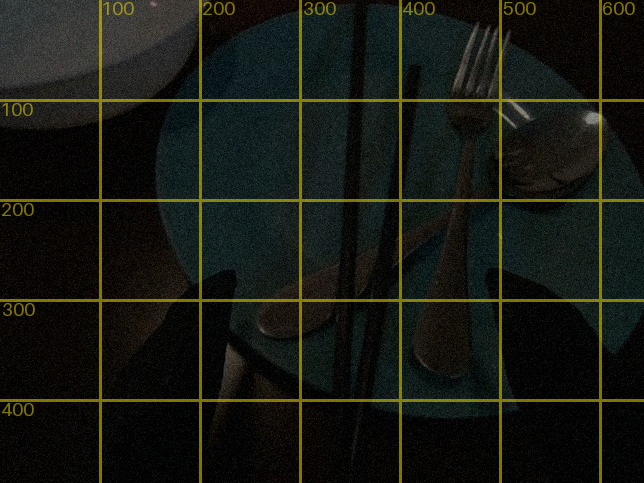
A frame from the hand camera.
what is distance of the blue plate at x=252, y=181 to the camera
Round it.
Roughly 15 centimetres
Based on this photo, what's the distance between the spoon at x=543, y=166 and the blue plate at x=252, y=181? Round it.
Roughly 12 centimetres
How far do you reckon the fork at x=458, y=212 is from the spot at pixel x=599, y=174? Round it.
Roughly 6 centimetres
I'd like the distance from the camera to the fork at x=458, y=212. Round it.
Roughly 16 centimetres
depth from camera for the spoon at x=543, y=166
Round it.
Roughly 16 centimetres
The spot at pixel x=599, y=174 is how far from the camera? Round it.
Roughly 17 centimetres
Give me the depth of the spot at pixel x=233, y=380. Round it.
Roughly 13 centimetres
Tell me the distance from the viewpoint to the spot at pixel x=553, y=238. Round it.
Roughly 16 centimetres
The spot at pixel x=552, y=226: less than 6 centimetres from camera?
No
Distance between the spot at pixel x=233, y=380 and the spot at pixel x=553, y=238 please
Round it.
Roughly 13 centimetres
